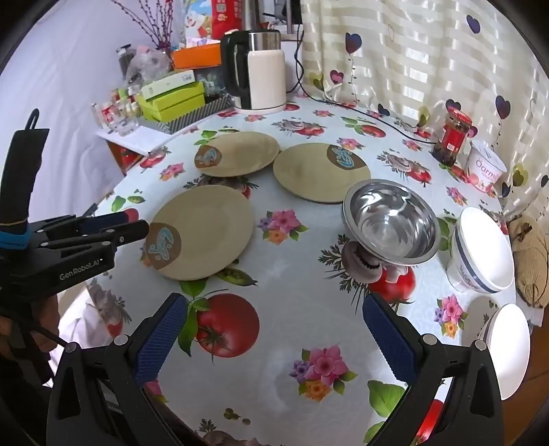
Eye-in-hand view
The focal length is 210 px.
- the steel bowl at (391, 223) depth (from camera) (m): 0.26
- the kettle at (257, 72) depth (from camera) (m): 0.40
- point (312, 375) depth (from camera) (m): 0.16
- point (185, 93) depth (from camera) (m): 0.45
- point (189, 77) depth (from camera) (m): 0.42
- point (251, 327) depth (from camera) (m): 0.19
